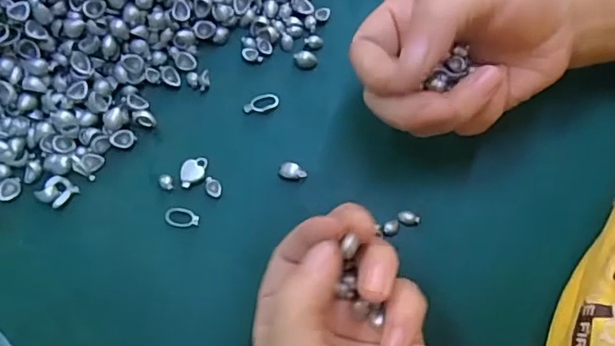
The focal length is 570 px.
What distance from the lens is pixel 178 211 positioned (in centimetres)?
30.5

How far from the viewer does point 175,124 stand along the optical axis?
0.321 meters

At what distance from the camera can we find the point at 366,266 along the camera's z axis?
0.233m

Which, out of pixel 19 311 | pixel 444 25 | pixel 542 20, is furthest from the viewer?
pixel 19 311

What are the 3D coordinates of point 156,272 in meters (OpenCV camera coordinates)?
(-0.079, 0.052, 0.297)

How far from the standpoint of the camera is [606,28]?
10.73 inches

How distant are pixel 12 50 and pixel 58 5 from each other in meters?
0.035

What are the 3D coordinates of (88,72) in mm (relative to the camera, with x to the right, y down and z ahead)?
(-120, -55, 311)

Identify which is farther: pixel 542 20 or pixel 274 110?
pixel 274 110

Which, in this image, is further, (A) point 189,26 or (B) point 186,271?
(A) point 189,26

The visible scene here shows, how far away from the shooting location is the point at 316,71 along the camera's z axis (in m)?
0.331

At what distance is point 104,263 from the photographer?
0.297 meters

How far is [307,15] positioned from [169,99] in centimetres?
9.4

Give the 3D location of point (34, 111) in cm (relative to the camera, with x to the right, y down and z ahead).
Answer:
(-14.9, -3.4, 31.0)

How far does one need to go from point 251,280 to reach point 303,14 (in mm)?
156

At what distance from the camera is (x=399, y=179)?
31.5 cm

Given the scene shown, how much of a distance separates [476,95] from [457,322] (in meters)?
0.119

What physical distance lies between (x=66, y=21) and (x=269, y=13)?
112 millimetres

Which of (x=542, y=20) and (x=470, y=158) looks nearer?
(x=542, y=20)

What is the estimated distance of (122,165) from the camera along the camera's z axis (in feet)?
1.025

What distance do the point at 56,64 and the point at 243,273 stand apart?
0.153m

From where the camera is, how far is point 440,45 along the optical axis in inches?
9.16

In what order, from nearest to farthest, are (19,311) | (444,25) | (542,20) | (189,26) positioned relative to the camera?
(444,25)
(542,20)
(19,311)
(189,26)
